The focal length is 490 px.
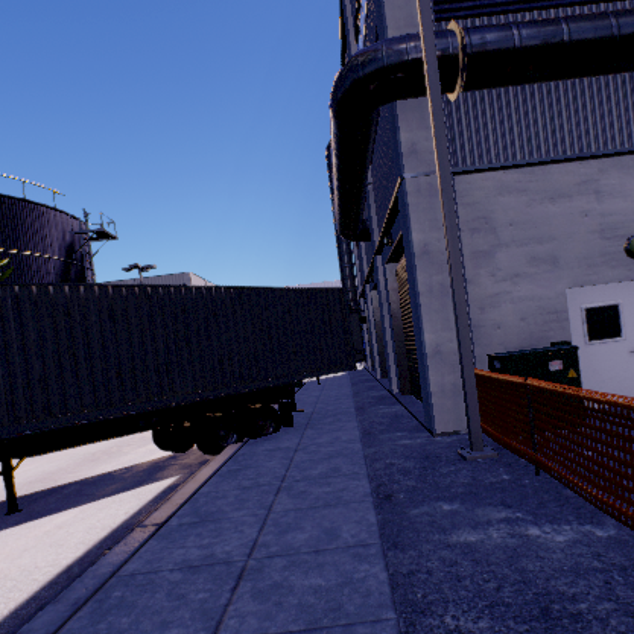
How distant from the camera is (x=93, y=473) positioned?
10825 millimetres

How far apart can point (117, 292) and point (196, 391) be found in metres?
2.50

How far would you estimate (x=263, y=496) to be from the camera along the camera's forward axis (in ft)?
20.8

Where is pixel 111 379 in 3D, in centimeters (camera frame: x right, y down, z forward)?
(-370, 117, 909)

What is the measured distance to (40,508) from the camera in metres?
8.39

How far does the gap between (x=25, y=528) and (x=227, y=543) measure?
4.31 m

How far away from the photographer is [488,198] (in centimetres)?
964

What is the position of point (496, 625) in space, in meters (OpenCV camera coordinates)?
(1.21, 2.08, 3.04)

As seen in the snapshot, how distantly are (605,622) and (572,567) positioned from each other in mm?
753

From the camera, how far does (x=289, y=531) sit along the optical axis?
4.94 metres

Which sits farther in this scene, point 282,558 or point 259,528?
point 259,528

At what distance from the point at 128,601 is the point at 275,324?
8466 mm

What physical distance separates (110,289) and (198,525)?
5320 millimetres

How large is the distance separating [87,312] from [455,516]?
7150mm

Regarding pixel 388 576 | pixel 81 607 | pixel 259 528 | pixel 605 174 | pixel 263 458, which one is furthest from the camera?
pixel 605 174

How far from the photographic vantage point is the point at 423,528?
4.86 m

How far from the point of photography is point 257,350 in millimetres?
11603

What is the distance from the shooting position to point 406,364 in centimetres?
1617

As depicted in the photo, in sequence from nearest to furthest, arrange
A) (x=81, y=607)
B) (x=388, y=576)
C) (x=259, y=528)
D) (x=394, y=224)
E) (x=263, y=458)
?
(x=388, y=576)
(x=81, y=607)
(x=259, y=528)
(x=263, y=458)
(x=394, y=224)

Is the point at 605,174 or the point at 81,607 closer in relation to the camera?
the point at 81,607

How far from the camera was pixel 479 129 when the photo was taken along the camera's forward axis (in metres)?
9.73

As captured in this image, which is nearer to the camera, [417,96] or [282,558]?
[282,558]

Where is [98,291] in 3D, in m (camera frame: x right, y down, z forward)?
(-3.92, -0.43, 9.17)
